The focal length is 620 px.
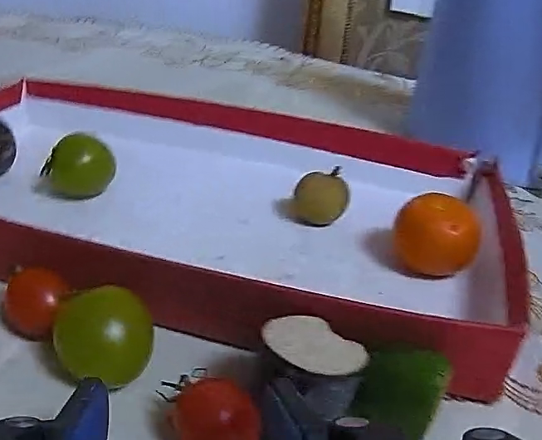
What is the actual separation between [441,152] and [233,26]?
2.563ft

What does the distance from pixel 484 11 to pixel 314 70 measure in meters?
0.281

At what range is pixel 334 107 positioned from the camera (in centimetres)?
56.2

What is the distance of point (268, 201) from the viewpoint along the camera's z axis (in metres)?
0.354

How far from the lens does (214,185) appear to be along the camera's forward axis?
363 mm

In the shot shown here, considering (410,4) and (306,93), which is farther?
(410,4)

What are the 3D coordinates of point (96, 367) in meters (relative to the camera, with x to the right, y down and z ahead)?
(-0.057, 0.049, 0.195)

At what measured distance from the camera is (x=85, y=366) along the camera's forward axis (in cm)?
19.5

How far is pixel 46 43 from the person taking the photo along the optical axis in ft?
2.167

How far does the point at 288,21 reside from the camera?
107.0 centimetres

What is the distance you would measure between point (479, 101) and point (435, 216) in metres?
0.187

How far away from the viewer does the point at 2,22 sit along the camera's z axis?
2.535ft

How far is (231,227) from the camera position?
12.66 inches

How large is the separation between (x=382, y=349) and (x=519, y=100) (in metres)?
0.298

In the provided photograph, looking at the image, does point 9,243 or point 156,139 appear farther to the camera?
point 156,139

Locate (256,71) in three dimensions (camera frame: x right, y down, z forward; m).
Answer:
(-0.013, -0.155, 0.639)

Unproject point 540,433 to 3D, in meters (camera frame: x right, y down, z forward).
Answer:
(0.106, 0.079, 0.212)

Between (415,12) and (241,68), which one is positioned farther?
(415,12)

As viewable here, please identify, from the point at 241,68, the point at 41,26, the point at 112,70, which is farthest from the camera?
the point at 41,26

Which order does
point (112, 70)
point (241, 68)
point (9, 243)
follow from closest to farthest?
point (9, 243), point (112, 70), point (241, 68)

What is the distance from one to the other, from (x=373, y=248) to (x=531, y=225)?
0.449 ft

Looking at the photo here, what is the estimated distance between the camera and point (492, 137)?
17.53 inches

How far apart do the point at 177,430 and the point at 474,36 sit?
369mm
